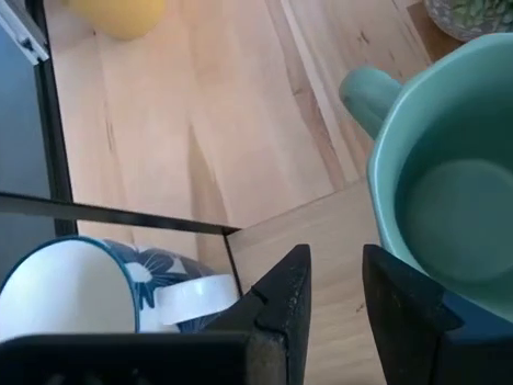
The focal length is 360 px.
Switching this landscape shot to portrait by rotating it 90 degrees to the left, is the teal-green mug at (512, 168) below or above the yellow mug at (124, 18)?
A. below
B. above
B

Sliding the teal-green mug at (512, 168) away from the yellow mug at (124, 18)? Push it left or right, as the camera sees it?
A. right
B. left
A

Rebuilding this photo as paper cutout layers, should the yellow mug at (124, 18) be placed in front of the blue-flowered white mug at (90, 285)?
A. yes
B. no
B

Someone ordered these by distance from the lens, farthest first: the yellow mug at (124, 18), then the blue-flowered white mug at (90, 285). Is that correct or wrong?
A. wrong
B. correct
B

